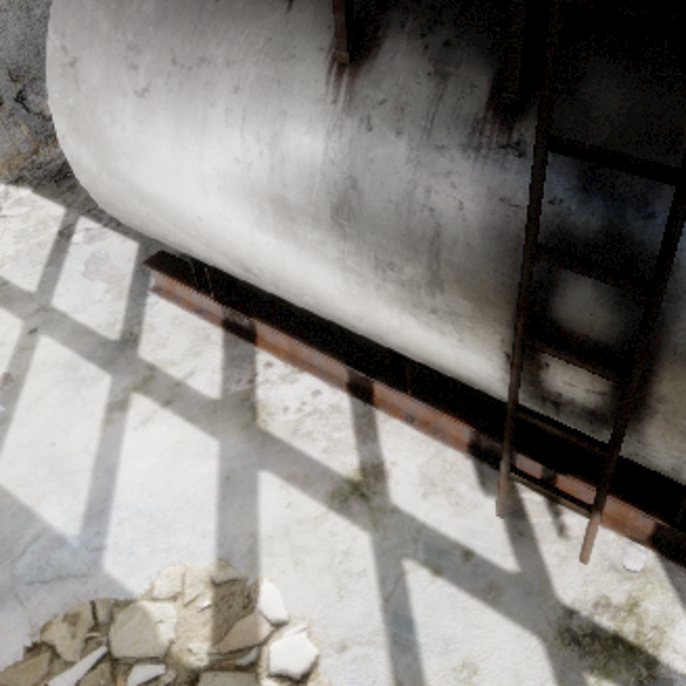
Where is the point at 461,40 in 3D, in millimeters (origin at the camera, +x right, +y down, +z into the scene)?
(629, -1615, 3299)

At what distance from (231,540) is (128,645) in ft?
2.72

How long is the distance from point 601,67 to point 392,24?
1.22 m

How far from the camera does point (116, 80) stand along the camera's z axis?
15.4ft

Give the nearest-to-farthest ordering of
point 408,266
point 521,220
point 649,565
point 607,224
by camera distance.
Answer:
1. point 607,224
2. point 521,220
3. point 408,266
4. point 649,565

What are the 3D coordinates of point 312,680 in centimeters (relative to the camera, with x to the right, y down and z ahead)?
(-14, 195, 449)

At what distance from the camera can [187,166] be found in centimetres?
464

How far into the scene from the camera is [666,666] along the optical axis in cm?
429

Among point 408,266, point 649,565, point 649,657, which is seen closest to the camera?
point 408,266

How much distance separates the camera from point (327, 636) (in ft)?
15.3

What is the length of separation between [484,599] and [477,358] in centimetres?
168

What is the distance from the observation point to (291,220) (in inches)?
169

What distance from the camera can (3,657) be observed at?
4837 mm

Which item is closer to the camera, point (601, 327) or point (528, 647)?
point (601, 327)

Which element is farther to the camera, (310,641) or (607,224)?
(310,641)

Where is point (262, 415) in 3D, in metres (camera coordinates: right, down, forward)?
(-0.63, 0.54, 5.89)

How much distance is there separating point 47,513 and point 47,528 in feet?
0.40

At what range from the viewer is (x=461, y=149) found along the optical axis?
3.36 metres

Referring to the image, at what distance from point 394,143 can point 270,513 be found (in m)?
2.96

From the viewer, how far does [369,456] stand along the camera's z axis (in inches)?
217

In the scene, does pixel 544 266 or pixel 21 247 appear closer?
pixel 544 266

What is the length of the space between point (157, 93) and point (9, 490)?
3.21 m

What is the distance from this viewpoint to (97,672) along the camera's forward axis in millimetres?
4679
